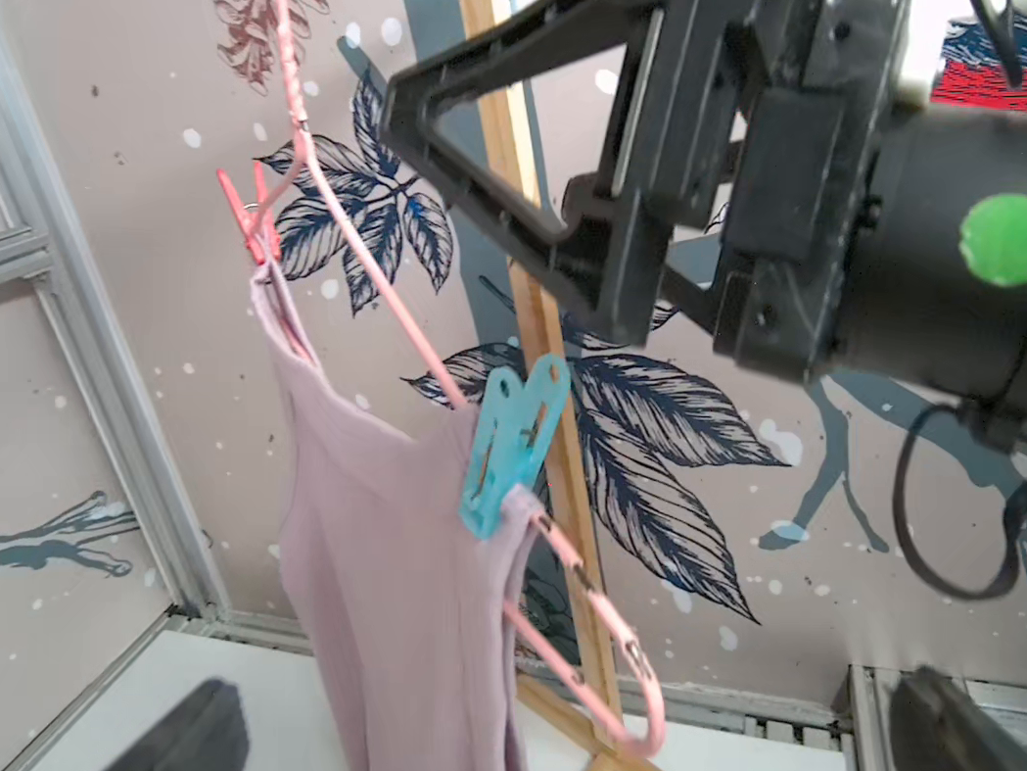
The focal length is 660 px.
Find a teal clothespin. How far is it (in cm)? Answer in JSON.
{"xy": [524, 409], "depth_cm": 17.2}
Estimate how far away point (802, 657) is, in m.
0.601
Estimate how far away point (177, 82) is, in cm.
54.0
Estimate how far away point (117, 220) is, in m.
0.618
